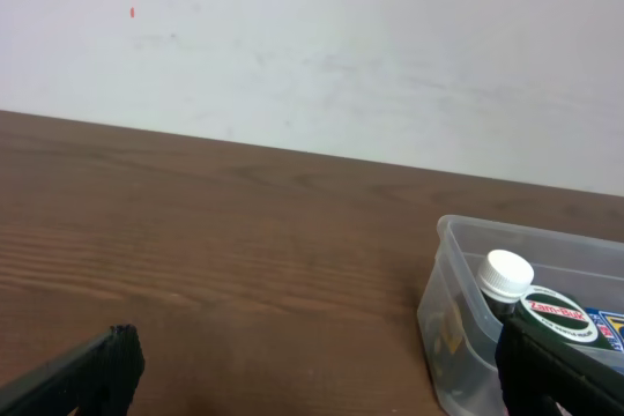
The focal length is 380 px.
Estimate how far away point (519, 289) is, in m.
0.229
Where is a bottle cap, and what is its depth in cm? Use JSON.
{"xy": [506, 270], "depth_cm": 23.1}
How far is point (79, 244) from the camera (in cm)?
35.2
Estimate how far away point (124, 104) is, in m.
0.569
